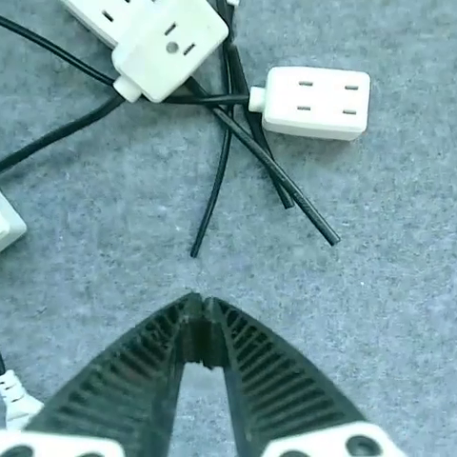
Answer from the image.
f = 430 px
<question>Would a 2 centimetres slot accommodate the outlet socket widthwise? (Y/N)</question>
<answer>N</answer>
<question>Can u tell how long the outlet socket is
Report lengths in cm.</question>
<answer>5.8 centimetres</answer>
